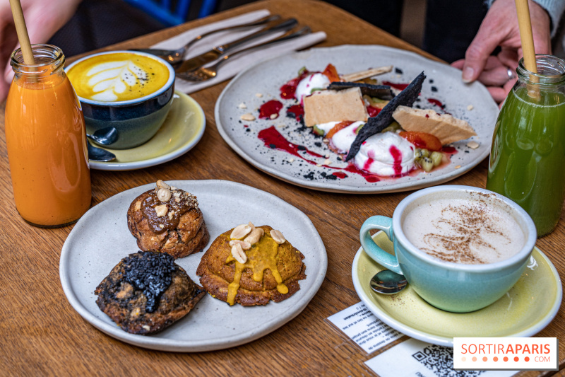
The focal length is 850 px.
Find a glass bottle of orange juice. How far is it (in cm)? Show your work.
Position in the image: (46, 141)
Opposite edges: (35, 44), (55, 225)
Span in the image = √((55 - 35)² + (225 - 44)²) = 182 px
True span ≈ 14.5 cm
Depth = focal length × true span / span in the image = 850 × 14.5 / 182 = 67.7 cm
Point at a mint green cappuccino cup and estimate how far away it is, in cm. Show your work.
Position in the image: (455, 245)
Opposite edges: (359, 236), (530, 252)
Span in the image = √((530 - 359)² + (252 - 236)²) = 172 px
True span ≈ 12.3 cm
Depth = focal length × true span / span in the image = 850 × 12.3 / 172 = 60.8 cm
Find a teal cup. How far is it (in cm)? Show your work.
Position in the image: (444, 273)
Opposite edges: (359, 236), (523, 267)
Span in the image = √((523 - 359)² + (267 - 236)²) = 167 px
True span ≈ 11.7 cm
Depth = focal length × true span / span in the image = 850 × 11.7 / 167 = 59.6 cm
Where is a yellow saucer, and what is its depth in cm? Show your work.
Position in the image: (480, 322)
Opposite edges: (361, 300), (558, 307)
Span in the image = √((558 - 361)² + (307 - 300)²) = 197 px
True span ≈ 14.4 cm
Depth = focal length × true span / span in the image = 850 × 14.4 / 197 = 62.1 cm
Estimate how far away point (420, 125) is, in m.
0.818
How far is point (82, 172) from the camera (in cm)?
70.6
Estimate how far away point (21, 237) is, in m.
0.700
